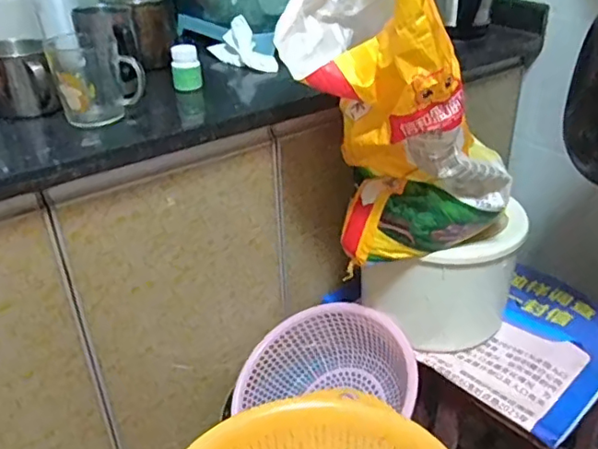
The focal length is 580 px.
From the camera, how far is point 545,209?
142.4cm

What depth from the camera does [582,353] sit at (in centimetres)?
97.6

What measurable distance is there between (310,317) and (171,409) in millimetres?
286

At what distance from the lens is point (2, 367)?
810mm

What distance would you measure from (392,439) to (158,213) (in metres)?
0.456

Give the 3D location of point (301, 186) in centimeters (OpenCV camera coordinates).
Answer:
(0.8, -6.5, 100.7)

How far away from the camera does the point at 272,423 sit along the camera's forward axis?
2.136 ft

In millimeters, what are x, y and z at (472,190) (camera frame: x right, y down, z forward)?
(254, -50, 824)

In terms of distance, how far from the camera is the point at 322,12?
32.08 inches

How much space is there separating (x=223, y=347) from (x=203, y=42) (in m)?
0.595

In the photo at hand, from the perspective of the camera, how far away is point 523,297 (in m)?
1.121

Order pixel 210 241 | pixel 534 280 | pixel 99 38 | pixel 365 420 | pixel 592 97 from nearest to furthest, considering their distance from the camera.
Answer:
pixel 365 420 → pixel 592 97 → pixel 99 38 → pixel 210 241 → pixel 534 280

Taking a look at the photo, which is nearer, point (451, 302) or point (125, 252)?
point (125, 252)

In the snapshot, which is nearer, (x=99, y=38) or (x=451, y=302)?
(x=99, y=38)

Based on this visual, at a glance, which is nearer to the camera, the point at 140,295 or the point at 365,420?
the point at 365,420

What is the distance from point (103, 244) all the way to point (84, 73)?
0.233 metres

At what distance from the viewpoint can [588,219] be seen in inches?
53.09

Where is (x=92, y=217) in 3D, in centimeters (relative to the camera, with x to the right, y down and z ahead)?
(-26.9, -1.0, 79.8)

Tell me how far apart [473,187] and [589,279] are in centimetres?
79.1

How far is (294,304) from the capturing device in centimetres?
109.6

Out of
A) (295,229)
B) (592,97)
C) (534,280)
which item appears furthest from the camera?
(534,280)

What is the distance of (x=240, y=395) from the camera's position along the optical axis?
1027mm

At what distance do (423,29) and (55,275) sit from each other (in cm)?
55.8
